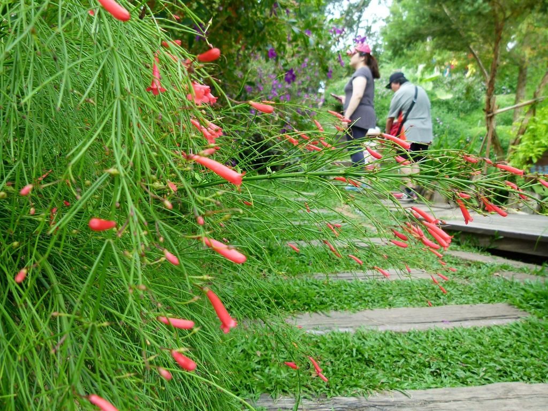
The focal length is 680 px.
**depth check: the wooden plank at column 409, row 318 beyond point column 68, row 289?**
Yes

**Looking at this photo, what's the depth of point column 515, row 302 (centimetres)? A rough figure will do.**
The depth is 323 cm.

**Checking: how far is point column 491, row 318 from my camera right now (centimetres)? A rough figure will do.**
Close to 313 cm.

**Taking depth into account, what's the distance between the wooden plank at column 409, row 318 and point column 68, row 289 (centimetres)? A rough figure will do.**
roughly 167 cm

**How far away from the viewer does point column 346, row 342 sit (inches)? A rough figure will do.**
Depth: 112 in.

